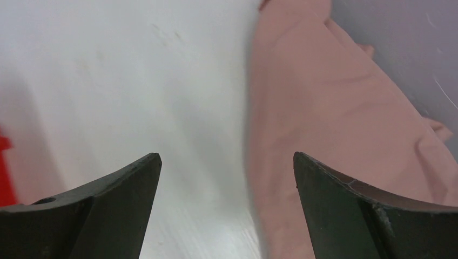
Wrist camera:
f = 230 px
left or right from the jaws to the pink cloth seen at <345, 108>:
Right
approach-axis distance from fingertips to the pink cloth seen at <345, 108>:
8.4 centimetres
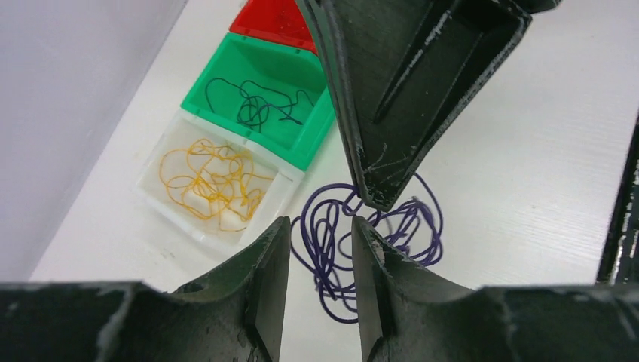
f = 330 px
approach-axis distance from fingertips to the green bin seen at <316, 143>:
19.5 centimetres
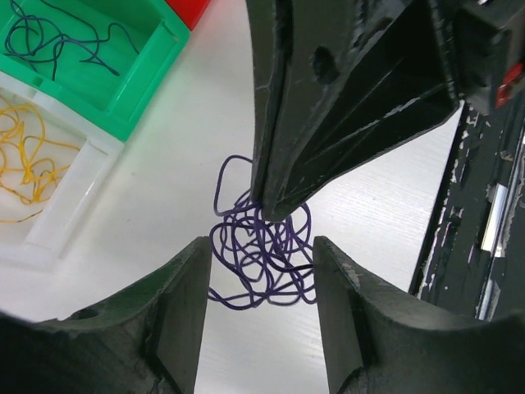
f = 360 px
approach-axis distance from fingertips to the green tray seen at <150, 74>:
20.0 centimetres
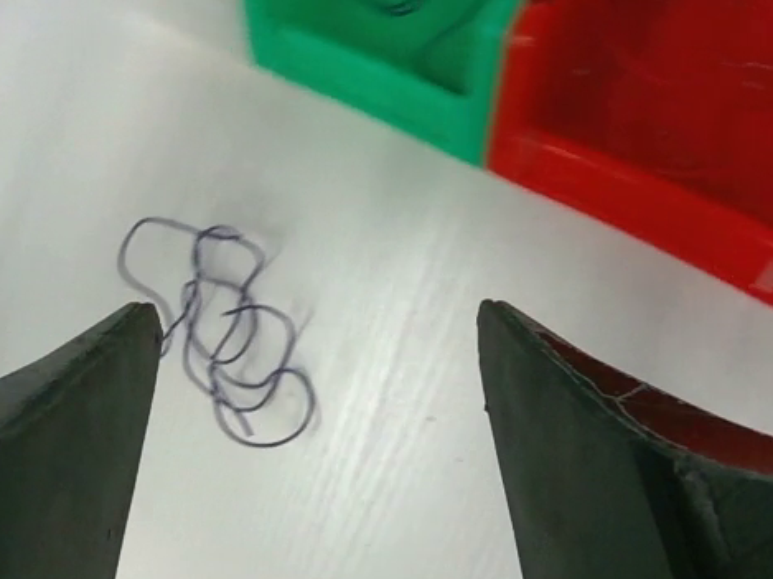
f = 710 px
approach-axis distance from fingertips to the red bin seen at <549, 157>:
10.0 centimetres
